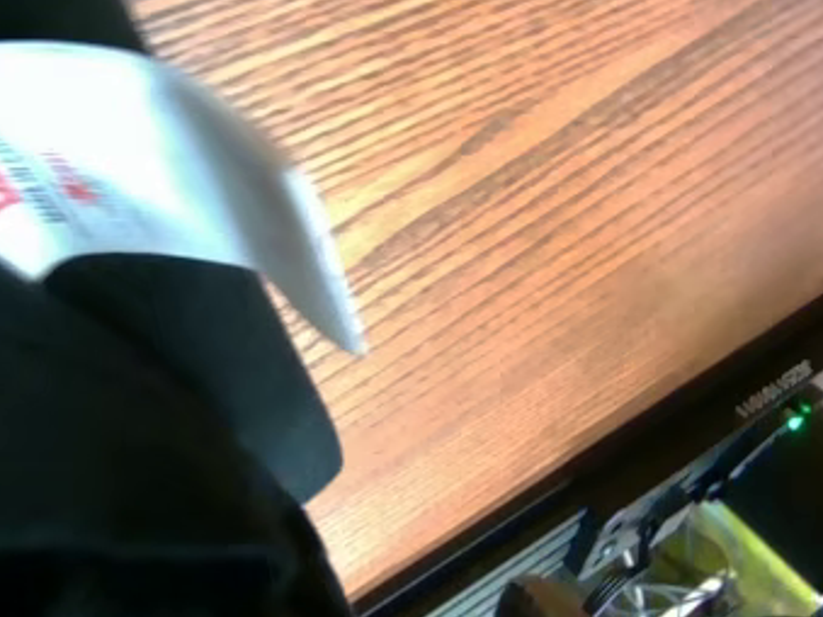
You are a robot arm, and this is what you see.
Q1. If the camera turned away from the small green light @ column 795, row 423 by mistake, from which edge of the view would the small green light @ column 795, row 423 leave, right or left?
A1. right

Q2. After an up-down flip of the picture, where would the black metal rail @ column 671, row 448 sit relative to the small green light @ column 795, row 423: left or right?
A2. left

Q3. If the gripper pushed the black metal rail @ column 671, row 448 sideways away from itself, which way would the black metal rail @ column 671, row 448 slide, left or right, from the camera's view?
A3. right

